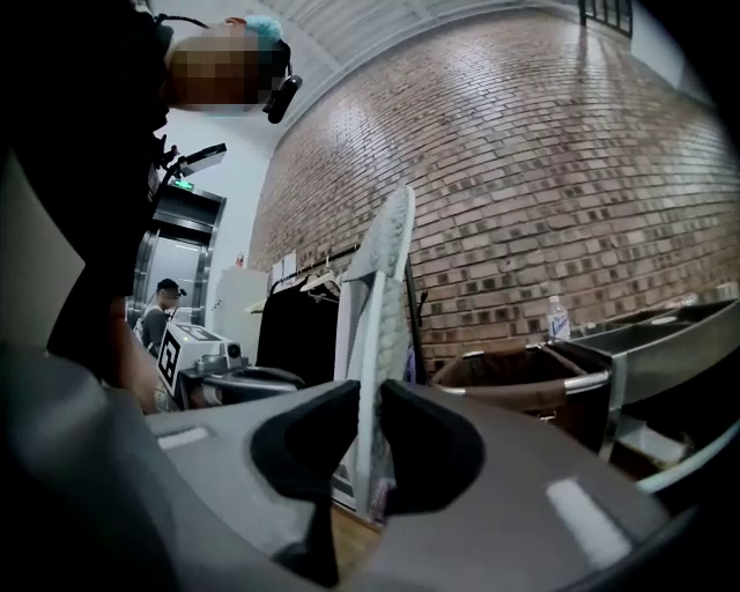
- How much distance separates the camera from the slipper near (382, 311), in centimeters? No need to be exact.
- 11 cm
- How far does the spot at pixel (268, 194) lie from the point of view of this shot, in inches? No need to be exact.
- 87 in
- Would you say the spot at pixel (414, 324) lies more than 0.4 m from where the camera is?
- yep
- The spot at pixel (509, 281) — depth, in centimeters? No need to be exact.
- 56 cm
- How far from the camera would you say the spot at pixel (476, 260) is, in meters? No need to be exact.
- 0.64 m
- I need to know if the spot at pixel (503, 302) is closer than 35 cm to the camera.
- nope
